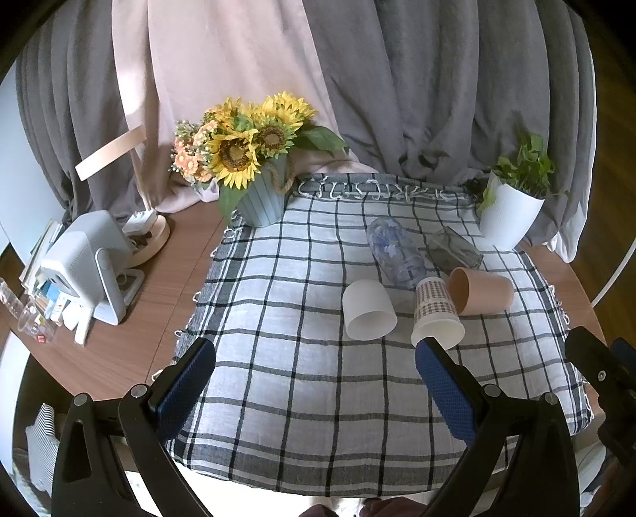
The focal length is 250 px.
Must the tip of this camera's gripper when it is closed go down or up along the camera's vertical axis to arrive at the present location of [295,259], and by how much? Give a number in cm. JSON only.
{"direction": "up", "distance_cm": 5.3}

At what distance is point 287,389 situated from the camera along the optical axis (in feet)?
0.94

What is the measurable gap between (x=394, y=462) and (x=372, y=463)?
2.6 centimetres

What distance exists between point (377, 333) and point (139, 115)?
0.74m

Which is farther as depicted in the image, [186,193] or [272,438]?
[186,193]

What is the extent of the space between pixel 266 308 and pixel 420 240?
0.33 m

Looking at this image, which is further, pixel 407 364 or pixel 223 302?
pixel 223 302

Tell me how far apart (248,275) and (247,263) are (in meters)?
0.03

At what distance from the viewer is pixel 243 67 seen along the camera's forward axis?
1.238 feet

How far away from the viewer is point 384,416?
0.826 feet

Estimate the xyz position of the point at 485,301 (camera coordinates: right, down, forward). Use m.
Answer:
(0.253, 0.047, 0.297)

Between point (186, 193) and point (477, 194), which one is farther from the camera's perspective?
point (186, 193)

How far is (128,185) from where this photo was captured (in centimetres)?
61.1

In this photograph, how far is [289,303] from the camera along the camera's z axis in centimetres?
37.8

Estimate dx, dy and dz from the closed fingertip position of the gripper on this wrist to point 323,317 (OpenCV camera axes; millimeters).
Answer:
(13, 35, 229)

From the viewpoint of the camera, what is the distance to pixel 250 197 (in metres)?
0.45

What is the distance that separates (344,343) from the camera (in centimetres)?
32.8

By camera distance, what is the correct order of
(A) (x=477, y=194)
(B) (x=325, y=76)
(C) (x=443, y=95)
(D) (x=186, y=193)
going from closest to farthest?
1. (C) (x=443, y=95)
2. (B) (x=325, y=76)
3. (A) (x=477, y=194)
4. (D) (x=186, y=193)

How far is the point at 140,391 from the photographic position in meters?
0.06

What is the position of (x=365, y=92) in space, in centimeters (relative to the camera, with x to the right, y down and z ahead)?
(10.4, -36.6, 40.0)

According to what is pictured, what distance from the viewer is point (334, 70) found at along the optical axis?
40.9 cm

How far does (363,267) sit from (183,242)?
0.41 meters

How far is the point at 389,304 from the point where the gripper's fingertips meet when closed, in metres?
0.20

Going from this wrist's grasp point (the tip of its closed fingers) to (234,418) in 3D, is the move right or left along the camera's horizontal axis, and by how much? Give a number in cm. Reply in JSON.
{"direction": "left", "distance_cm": 10.2}

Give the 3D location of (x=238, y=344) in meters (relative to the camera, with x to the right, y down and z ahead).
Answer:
(-0.112, 0.109, 0.332)

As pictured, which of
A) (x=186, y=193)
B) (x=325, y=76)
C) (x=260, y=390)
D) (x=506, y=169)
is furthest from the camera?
(x=186, y=193)

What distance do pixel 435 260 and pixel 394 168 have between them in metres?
0.26
